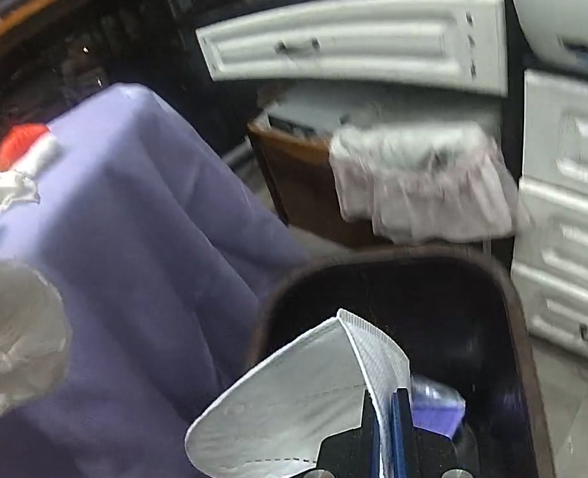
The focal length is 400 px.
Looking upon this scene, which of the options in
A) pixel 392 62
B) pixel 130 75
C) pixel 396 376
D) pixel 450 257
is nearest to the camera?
pixel 396 376

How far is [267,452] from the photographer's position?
15.2 cm

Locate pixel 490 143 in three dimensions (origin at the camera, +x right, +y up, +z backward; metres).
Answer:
(0.283, 0.152, -0.536)

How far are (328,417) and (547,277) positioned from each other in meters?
0.593

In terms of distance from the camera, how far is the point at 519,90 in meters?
0.452

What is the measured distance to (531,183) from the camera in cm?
51.3

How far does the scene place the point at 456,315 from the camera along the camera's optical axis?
1.092 ft

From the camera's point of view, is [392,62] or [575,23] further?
[392,62]

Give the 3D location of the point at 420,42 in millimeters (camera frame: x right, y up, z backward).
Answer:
(164, 290, -512)

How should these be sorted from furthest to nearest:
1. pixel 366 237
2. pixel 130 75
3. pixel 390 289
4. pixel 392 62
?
1. pixel 130 75
2. pixel 366 237
3. pixel 392 62
4. pixel 390 289

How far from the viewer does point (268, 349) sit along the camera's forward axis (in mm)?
304

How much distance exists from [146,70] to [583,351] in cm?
184.1

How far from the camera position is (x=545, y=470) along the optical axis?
0.513 ft

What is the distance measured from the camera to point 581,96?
0.377 m

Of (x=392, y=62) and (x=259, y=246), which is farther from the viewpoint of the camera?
(x=392, y=62)

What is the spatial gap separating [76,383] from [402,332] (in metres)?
0.298

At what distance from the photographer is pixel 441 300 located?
0.334 metres

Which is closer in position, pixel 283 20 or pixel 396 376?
pixel 396 376

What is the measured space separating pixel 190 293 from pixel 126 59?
1.792 metres

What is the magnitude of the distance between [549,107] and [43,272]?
551 mm

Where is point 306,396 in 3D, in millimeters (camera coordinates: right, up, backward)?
(3, -59, -144)

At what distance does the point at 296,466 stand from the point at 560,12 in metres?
0.481

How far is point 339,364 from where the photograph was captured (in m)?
0.136
